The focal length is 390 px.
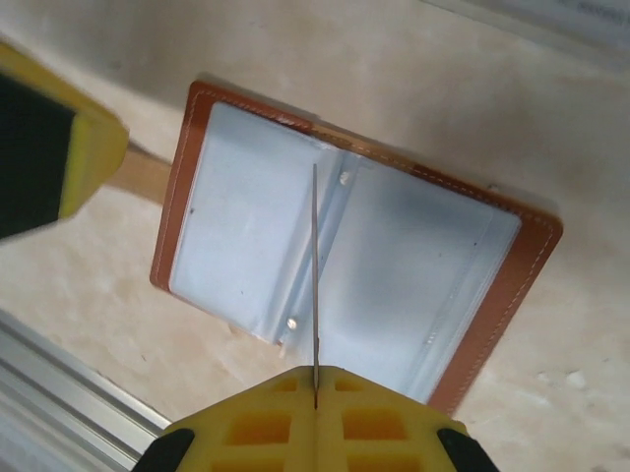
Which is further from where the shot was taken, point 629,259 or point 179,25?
point 179,25

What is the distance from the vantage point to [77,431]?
250 millimetres

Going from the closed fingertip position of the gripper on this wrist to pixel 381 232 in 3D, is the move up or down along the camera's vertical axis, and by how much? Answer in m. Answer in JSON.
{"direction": "up", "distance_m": 0.038}

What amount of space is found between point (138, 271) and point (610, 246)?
21.5 centimetres

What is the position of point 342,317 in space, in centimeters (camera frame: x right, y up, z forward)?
(1.2, -3.3, 16.9)

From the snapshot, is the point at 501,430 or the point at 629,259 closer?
the point at 629,259

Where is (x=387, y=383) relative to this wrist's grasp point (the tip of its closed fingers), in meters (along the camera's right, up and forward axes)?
(0.032, -0.030, 0.082)

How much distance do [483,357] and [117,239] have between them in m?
0.189

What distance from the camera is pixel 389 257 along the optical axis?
15.6 cm

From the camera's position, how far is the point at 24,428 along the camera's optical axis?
26.3 centimetres

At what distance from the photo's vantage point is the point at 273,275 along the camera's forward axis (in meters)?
0.172

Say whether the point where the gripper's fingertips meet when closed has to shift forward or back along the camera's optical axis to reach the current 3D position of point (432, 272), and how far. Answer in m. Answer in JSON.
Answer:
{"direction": "forward", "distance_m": 0.062}

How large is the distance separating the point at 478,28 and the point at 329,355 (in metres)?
0.144

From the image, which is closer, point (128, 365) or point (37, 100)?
point (37, 100)

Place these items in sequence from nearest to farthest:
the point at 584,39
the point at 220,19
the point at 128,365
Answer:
the point at 584,39
the point at 220,19
the point at 128,365

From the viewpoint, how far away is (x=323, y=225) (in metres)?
0.158

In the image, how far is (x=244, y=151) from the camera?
16.2 centimetres

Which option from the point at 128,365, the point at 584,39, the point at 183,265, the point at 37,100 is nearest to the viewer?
the point at 37,100

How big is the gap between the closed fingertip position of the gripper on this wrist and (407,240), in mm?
78

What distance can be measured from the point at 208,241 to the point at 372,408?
126 millimetres

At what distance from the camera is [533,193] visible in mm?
143

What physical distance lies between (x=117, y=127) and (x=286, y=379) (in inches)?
4.03

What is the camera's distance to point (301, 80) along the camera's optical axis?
0.157 m

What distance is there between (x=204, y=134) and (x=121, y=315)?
0.392ft

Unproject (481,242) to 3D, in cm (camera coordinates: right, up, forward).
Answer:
(6.3, -0.1, 14.7)

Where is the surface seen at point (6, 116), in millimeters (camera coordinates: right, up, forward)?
(-76, 30, 94)

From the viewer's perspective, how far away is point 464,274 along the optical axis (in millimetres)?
154
